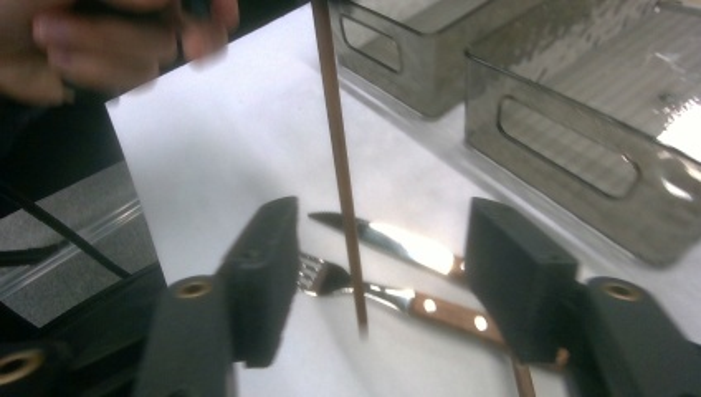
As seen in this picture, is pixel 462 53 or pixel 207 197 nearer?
pixel 462 53

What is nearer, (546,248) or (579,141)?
(546,248)

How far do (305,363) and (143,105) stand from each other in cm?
36.2

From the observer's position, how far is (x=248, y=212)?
0.920 feet

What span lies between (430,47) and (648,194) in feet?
0.51

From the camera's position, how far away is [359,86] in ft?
1.15

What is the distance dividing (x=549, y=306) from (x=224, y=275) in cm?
6.4

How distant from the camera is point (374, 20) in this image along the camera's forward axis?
0.917 feet

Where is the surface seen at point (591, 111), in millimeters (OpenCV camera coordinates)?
(116, -42, 171)

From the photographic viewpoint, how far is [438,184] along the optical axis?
0.26 metres

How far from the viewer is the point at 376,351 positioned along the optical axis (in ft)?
0.65

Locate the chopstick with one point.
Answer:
[339, 166]

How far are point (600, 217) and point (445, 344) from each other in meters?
0.12

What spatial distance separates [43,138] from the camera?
1.22m

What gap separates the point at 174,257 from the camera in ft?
0.88

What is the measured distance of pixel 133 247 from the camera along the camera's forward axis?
118.7cm

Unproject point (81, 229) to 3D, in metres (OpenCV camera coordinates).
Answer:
(-0.967, 0.110, 1.286)
